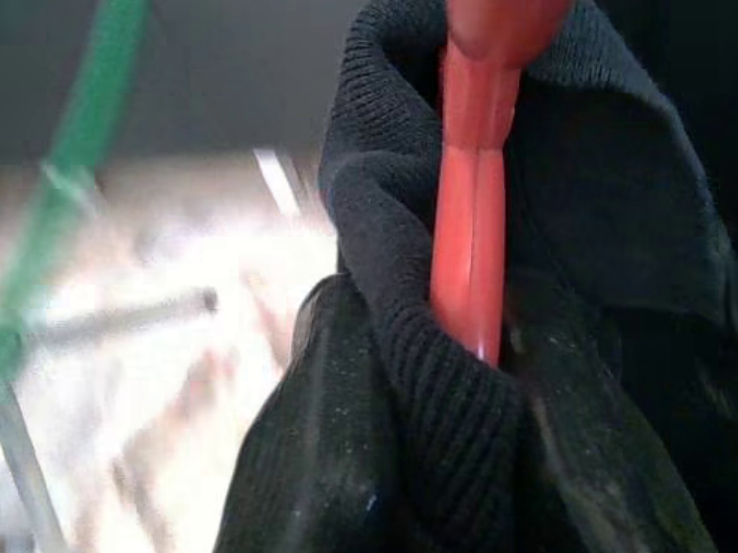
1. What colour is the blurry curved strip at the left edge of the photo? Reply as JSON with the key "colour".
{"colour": "green"}
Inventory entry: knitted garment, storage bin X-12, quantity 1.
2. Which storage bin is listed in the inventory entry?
The storage bin listed is X-12.
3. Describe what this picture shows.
A close-up shows a smooth red object against dark ribbed fabric, with dark gripper fingers below and a blurry green curved strip and a bright, pale area on the left.
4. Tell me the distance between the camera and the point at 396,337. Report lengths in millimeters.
64 mm.
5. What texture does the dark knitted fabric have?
Ribbed, with raised lines
